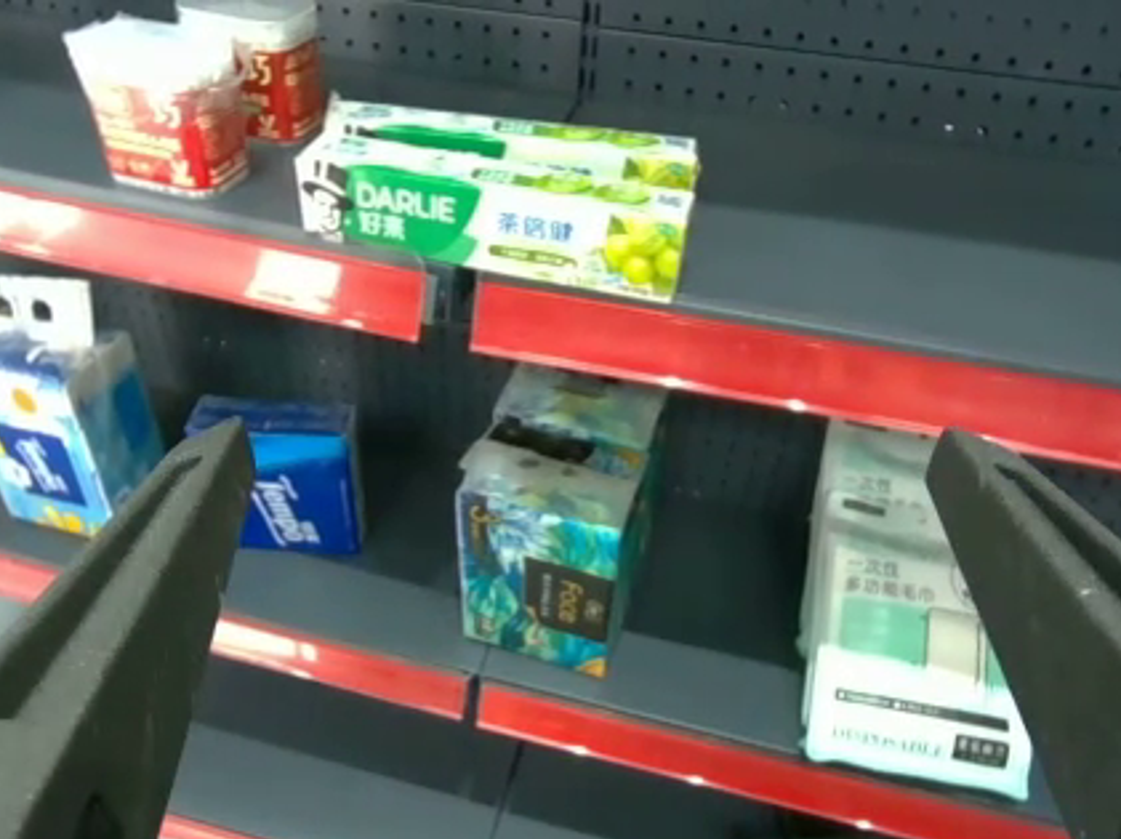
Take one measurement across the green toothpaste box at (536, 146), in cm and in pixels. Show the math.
Physical size ≈ 21.9 cm
Opposite edges: (327, 123), (695, 164)
Size in pixels = √((695 − 327)² + (164 − 123)²) = 370 px
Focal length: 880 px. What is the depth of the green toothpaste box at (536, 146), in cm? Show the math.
Depth = focal length × physical size / size in pixels = 880 × 21.9 / 370 = 52.1 cm
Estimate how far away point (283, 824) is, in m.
1.05
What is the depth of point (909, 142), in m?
0.66
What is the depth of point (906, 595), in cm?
74.0
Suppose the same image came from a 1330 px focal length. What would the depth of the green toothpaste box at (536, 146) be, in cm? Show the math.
Depth = focal length × physical size / size in pixels = 1330 × 21.9 / 370 = 78.7 cm
